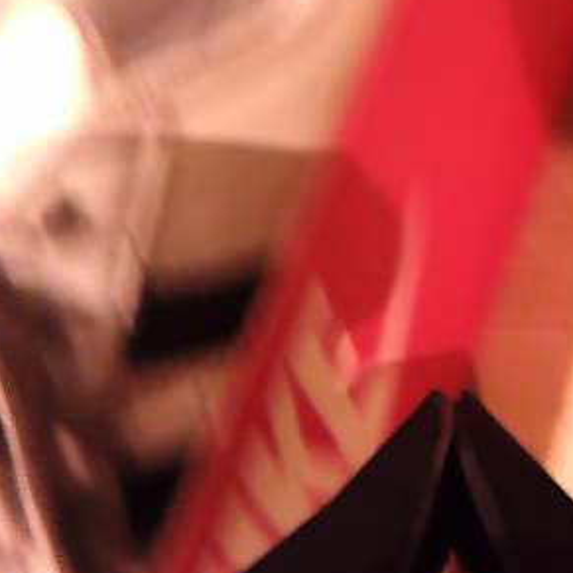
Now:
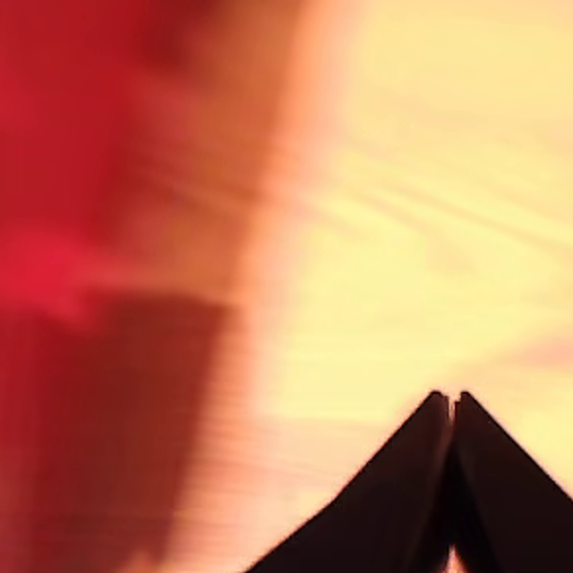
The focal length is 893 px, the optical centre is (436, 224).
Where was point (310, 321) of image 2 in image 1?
out of view
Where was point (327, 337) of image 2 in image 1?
out of view
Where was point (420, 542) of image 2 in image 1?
on the gripper
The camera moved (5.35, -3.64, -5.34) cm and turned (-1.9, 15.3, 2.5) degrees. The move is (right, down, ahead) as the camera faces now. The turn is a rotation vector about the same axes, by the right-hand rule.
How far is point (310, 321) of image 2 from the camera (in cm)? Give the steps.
Same point in image 1: out of view, so can't triangulate
Depth ≈ 25.8 cm
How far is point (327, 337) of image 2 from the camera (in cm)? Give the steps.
Same point in image 1: out of view, so can't triangulate
Depth ≈ 25.5 cm
